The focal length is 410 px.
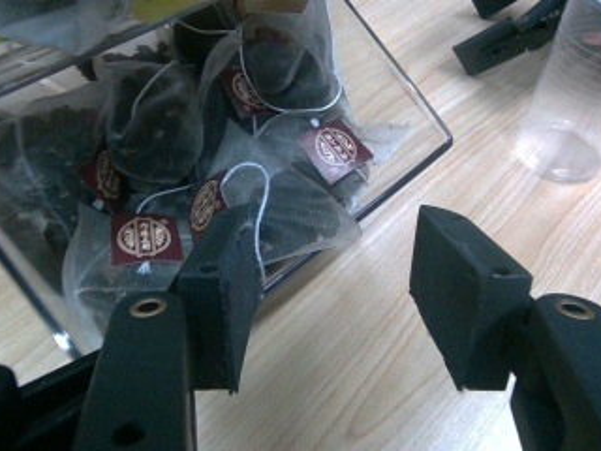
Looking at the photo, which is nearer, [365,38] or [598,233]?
[598,233]

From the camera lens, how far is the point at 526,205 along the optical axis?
0.713 feet

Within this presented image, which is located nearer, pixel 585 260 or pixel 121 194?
pixel 121 194

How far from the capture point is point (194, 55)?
141 millimetres

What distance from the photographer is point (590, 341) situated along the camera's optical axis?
2.42 inches

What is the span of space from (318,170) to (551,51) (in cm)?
14.6

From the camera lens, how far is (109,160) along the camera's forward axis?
0.128 m

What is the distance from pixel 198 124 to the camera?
13.4 cm

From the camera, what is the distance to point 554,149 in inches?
8.43

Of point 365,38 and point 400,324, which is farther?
point 365,38

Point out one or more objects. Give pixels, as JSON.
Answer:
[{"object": "clear plastic cup", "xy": [590, 85]}]

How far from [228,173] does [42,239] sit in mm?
58

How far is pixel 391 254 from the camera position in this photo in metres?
0.203

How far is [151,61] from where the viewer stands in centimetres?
13.8

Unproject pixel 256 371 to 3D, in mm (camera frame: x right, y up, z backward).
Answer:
(-19, -62, -172)

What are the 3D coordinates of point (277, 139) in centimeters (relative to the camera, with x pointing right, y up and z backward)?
(-0.8, 2.8, -13.3)

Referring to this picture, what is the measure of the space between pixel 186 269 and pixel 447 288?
0.054 metres

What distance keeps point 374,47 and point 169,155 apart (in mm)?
229
